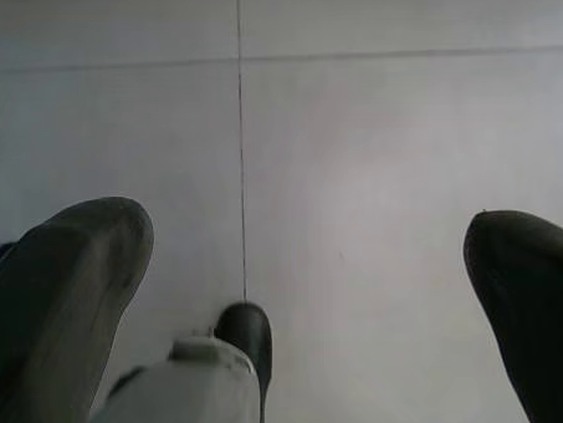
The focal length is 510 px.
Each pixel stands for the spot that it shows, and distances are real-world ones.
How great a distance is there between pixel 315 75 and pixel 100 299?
0.574 m

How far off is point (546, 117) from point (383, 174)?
21.4 centimetres

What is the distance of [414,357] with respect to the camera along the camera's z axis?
62.6cm

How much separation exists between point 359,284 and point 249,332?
0.147 meters

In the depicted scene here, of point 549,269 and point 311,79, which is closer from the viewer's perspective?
point 549,269

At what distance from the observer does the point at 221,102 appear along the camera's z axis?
619 millimetres

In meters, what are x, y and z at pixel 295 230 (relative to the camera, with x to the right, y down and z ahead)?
(0.016, 0.023, 0.621)

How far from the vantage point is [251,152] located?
24.38 inches

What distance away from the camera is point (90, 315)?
7.1cm

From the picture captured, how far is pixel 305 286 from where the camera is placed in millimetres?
623

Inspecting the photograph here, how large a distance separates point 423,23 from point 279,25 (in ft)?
0.588

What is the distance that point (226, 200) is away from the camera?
2.041ft

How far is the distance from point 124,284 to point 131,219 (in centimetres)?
1.2

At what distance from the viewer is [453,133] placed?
617 millimetres

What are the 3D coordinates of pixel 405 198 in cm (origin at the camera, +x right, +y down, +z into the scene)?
(15.2, -1.7, 61.9)

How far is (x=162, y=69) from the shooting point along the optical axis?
2.038ft

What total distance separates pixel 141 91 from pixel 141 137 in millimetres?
59

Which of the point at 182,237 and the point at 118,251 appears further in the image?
the point at 182,237

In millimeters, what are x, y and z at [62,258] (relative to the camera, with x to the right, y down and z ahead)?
(-31, 7, 70)

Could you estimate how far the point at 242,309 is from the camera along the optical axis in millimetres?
613

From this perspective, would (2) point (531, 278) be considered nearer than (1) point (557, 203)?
Yes
